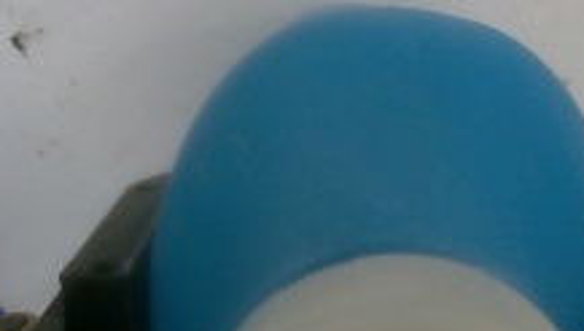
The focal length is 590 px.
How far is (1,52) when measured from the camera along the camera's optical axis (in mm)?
224

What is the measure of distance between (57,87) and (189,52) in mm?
53

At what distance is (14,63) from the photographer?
22.5 centimetres

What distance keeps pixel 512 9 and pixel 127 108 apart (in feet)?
0.486

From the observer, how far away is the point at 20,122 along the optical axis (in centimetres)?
23.0

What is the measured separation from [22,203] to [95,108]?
0.051 m

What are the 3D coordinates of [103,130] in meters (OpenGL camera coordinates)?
(-0.074, 0.014, -0.230)

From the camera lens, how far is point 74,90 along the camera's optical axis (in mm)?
226

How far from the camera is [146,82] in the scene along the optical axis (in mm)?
225

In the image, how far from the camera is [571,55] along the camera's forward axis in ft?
0.711

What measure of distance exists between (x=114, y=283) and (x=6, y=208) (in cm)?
18.7

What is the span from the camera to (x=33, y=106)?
0.749 ft

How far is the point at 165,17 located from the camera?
0.720ft

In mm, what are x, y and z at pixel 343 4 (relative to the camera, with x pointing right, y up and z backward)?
(19, 59, -216)

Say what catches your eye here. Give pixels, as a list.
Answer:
- blue bottle [386,205]
